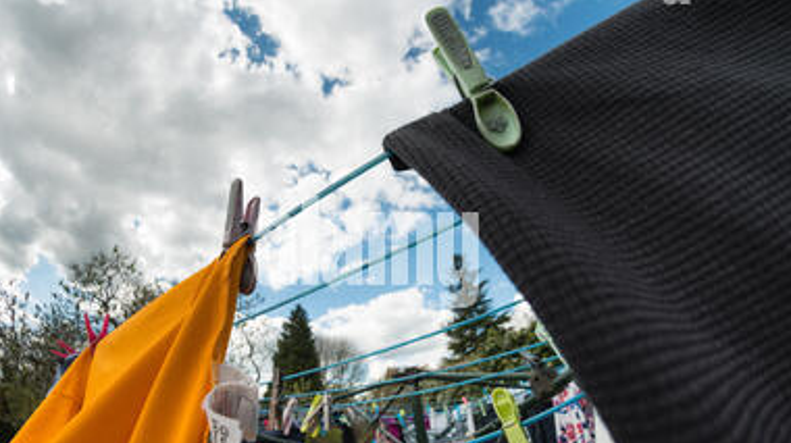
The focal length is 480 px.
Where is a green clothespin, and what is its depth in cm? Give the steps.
Location: (473, 82)
Edges: (429, 11), (513, 148)
Span in pixels = sqrt((513 - 429)^2 + (148 - 11)^2) = 161 px
True span ≈ 7.6 cm
Depth = focal length * true span / span in pixels = 480 * 7.6 / 161 = 22.7 cm
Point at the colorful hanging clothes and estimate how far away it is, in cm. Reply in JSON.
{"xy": [117, 433], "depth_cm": 36.3}
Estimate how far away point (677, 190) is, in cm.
19.2
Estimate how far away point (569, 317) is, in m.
0.159
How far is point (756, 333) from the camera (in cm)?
17.3
